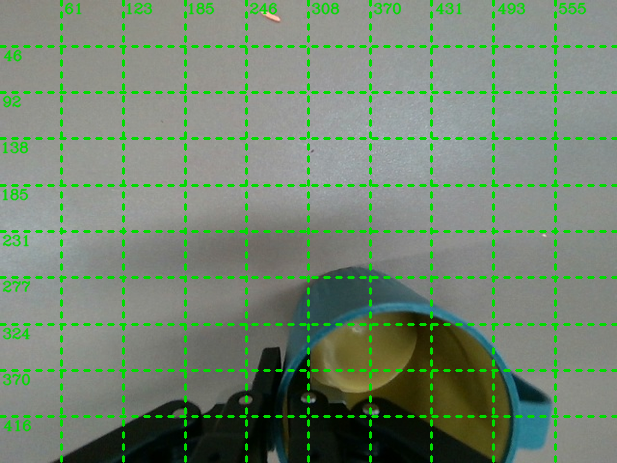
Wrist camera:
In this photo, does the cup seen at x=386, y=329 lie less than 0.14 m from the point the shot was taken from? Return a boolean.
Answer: false
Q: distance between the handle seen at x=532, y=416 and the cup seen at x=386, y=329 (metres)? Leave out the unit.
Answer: 0.081
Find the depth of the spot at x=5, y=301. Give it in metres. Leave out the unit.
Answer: 0.221
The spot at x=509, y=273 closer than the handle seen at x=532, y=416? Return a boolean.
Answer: false
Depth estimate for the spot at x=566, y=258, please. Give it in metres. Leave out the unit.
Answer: 0.212
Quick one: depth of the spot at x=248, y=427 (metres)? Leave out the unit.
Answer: 0.103
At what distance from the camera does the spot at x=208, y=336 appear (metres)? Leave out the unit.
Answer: 0.221
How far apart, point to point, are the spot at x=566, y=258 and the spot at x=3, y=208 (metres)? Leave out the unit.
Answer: 0.327
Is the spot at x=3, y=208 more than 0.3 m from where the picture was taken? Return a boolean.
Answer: false
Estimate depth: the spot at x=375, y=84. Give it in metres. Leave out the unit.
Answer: 0.203
